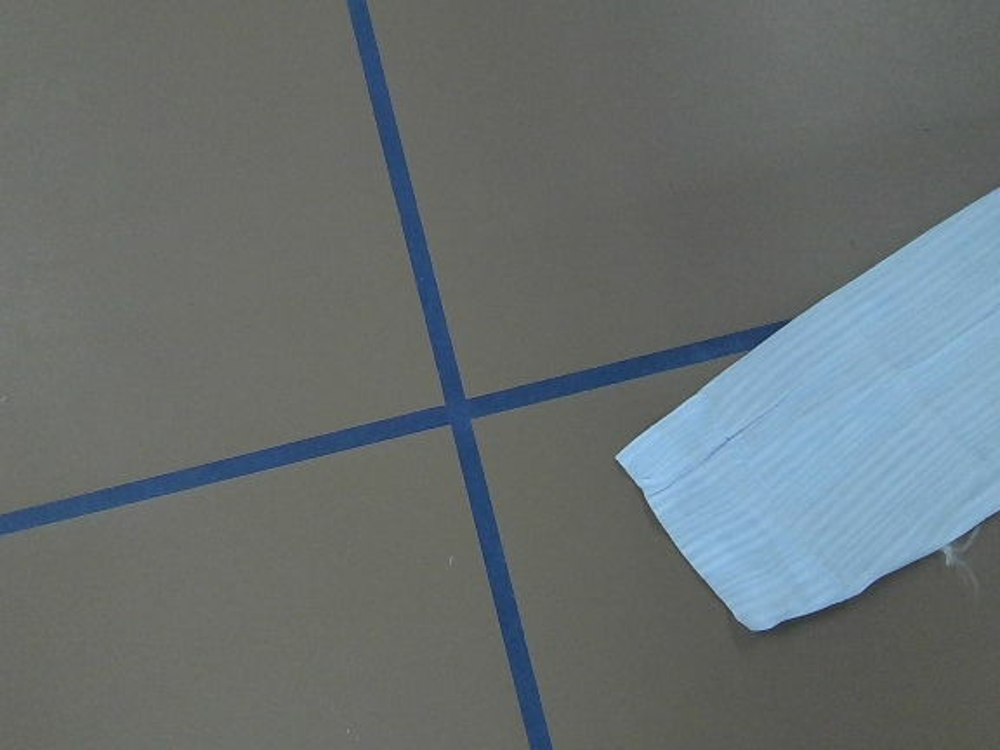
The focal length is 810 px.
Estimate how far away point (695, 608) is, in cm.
36.9
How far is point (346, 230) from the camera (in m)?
0.403
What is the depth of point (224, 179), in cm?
41.0
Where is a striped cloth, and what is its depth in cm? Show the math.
Location: (835, 455)
Edge pixels: (802, 316), (953, 541)
Size in pixels = sqrt((953 - 802)^2 + (541 - 316)^2) = 271 px
Real size: about 12.2 cm
Distance = focal length * real size / size in pixels = 810 * 12.2 / 271 = 36.5 cm
